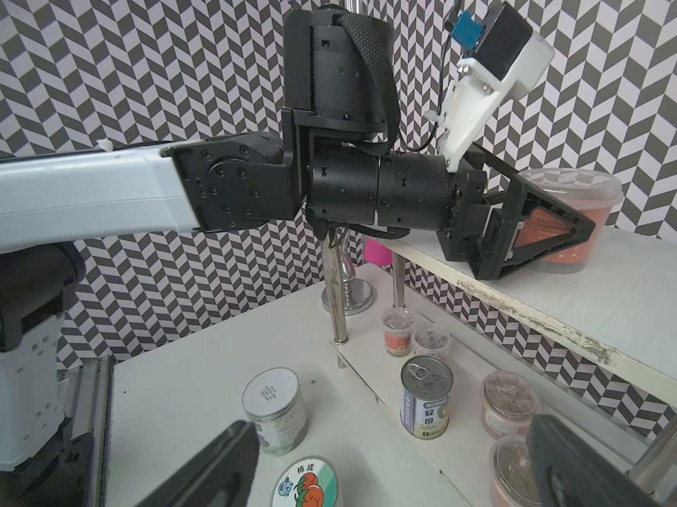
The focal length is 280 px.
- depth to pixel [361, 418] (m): 0.49
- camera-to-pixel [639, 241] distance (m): 0.24
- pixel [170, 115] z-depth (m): 0.63
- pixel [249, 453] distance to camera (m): 0.09
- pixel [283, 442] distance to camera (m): 0.46
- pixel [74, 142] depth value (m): 0.58
